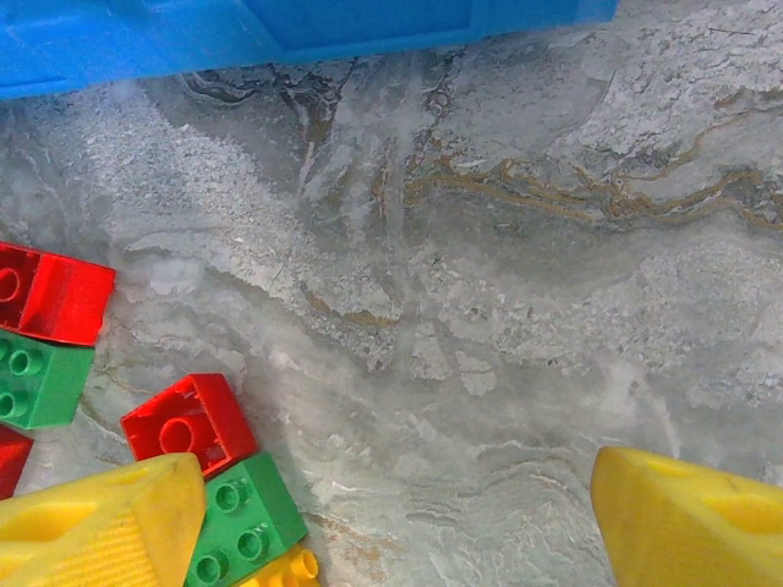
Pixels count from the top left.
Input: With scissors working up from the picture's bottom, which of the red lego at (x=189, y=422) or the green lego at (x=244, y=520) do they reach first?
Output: the green lego
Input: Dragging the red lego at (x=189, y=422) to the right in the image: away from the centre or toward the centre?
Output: toward the centre
